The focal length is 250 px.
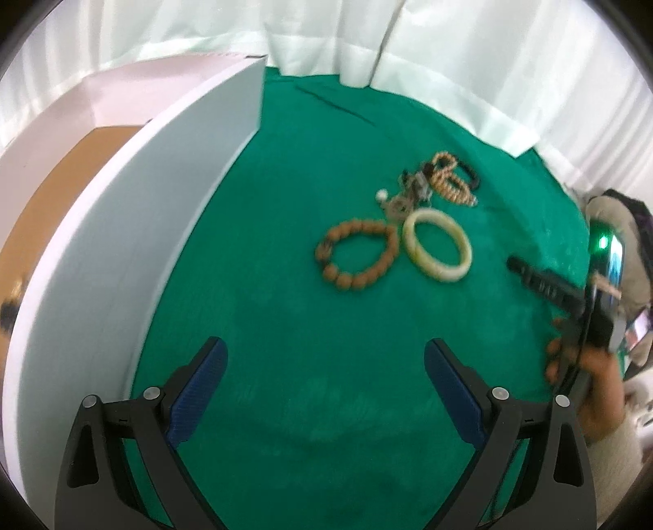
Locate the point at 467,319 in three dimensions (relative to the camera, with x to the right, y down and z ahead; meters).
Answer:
(0.127, 0.044, 0.196)

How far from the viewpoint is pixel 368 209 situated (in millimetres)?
235

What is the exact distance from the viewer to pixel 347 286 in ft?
0.61

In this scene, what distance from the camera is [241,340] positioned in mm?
154

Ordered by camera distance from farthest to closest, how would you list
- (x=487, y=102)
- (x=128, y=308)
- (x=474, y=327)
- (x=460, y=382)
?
(x=487, y=102) → (x=474, y=327) → (x=128, y=308) → (x=460, y=382)

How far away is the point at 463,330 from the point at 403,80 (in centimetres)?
49.8

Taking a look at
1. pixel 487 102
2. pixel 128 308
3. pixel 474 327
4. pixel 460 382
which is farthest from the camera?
pixel 487 102

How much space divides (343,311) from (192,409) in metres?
0.12

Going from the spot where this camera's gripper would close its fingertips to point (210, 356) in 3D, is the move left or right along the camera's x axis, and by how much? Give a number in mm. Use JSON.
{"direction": "left", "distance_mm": 46}

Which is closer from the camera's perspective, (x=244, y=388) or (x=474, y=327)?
(x=244, y=388)

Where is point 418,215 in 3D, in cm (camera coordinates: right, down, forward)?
(9.3, -5.3, 23.4)

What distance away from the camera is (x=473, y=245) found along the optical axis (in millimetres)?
244

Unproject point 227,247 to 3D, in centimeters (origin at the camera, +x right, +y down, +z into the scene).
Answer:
(-7.5, -1.7, 18.5)

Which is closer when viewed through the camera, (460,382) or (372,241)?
(460,382)

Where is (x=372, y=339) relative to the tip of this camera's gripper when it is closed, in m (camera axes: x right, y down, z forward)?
(0.035, 0.015, 0.042)

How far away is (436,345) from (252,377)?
10.9cm

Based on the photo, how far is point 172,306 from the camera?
5.97 inches

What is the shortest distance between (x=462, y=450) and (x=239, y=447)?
0.532ft

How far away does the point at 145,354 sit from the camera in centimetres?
12.9

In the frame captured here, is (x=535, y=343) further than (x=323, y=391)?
Yes

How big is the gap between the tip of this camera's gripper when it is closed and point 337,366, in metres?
0.04

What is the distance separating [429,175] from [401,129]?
12.7 centimetres

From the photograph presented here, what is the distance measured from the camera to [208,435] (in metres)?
0.12

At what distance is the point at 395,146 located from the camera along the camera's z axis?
311 millimetres

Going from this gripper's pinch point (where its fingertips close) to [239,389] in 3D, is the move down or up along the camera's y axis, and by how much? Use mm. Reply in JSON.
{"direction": "down", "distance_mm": 39}

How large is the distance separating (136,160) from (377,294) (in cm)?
18.2

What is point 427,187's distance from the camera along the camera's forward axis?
0.26 m
